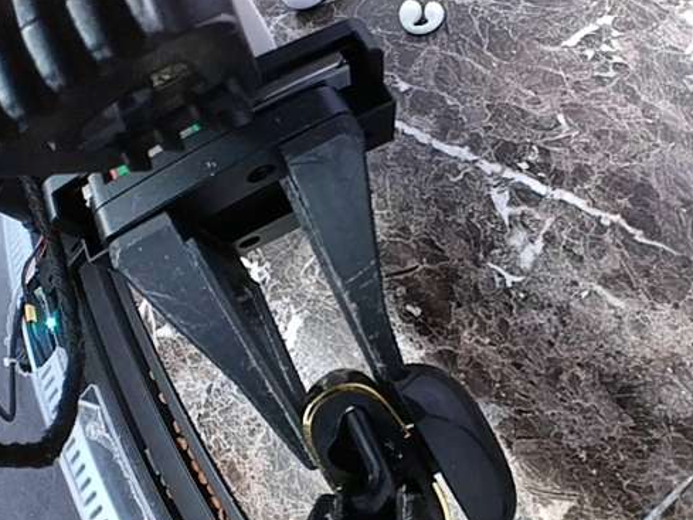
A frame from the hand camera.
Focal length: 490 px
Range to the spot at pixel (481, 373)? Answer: Approximately 20.3 centimetres
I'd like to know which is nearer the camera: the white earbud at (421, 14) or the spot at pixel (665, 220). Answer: The spot at pixel (665, 220)
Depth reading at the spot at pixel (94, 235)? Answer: Approximately 12.9 centimetres
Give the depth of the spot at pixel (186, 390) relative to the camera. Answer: Approximately 26.4 centimetres
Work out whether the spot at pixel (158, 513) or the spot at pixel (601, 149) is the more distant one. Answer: The spot at pixel (158, 513)
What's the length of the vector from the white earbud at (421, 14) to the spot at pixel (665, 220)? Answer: Approximately 19.0 centimetres
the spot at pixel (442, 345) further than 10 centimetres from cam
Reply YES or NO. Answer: YES
